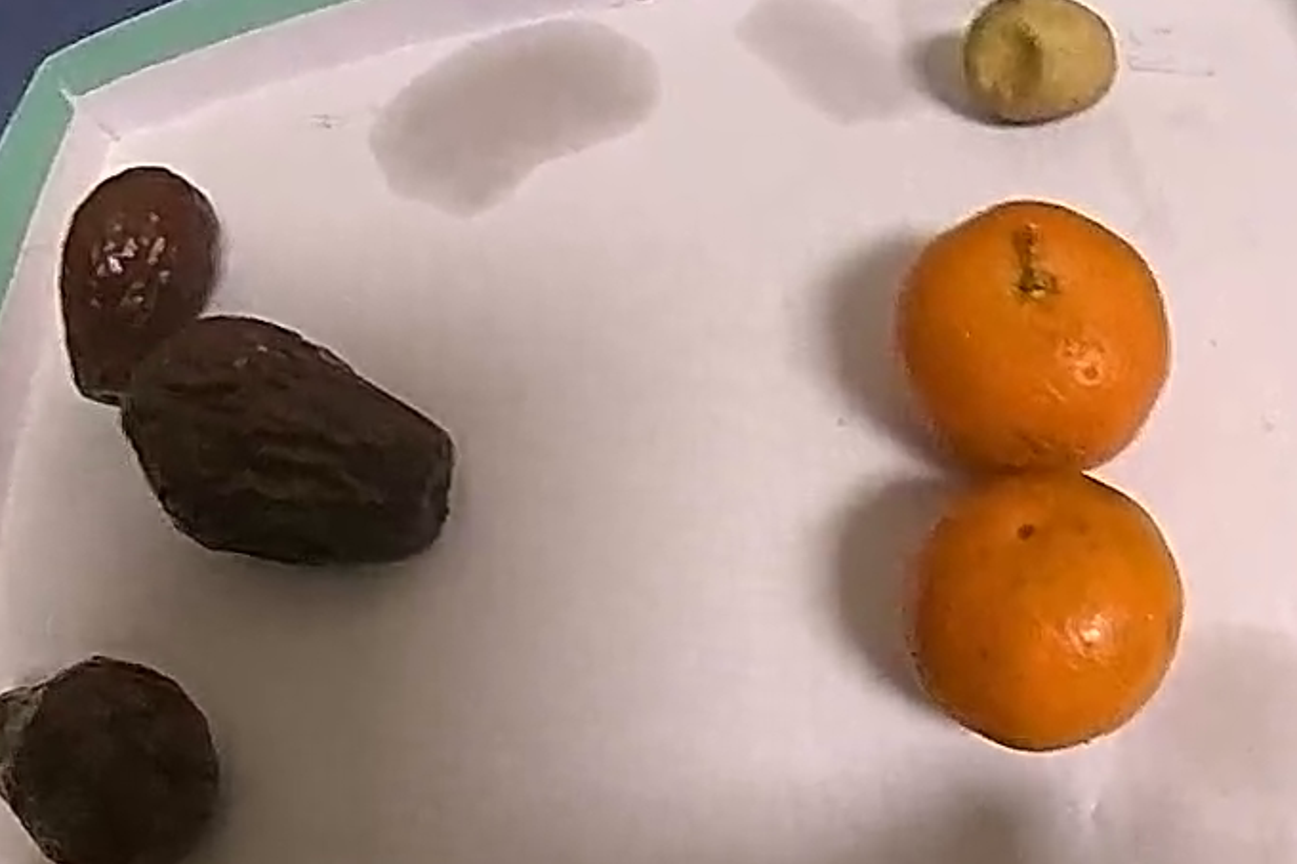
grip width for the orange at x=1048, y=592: 3.3 centimetres.
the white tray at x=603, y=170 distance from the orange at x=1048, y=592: 12.3 centimetres.
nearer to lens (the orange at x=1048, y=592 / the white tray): The orange.
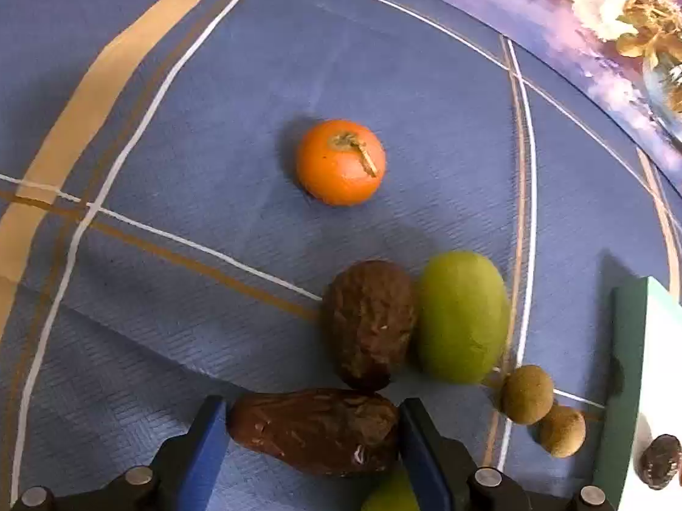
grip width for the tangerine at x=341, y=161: 3.4 centimetres.
